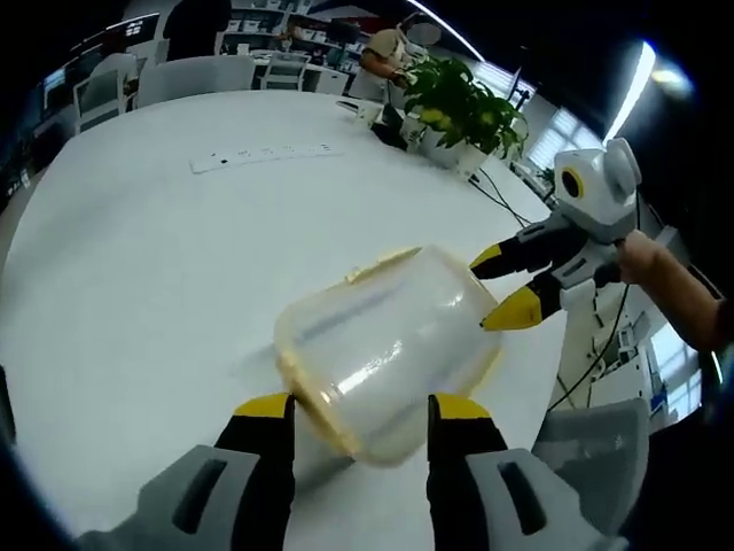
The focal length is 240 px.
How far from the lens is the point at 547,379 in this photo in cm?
27.7

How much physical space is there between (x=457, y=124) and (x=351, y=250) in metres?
0.497

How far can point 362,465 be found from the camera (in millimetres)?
148

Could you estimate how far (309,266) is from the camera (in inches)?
9.49

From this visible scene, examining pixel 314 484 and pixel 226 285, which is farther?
pixel 226 285

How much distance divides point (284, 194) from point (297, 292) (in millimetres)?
153

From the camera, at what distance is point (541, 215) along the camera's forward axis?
93.0cm

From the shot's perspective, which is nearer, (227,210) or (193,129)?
(227,210)

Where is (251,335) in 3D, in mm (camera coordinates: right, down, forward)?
(-91, 42, 179)

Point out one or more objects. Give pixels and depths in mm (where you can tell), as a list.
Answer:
- white power strip [263,156]: 337 mm
- leafy green potted plant [459,109]: 469 mm
- broad round white table [138,264]

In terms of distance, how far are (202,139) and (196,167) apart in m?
0.116

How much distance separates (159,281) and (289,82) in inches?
126.06

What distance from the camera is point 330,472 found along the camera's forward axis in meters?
0.137

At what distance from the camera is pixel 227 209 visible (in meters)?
0.245

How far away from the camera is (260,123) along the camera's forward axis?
423mm

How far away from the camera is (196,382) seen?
13.8cm

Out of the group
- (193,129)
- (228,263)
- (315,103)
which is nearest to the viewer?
(228,263)

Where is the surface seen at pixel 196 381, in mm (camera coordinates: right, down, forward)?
(-125, 73, 139)
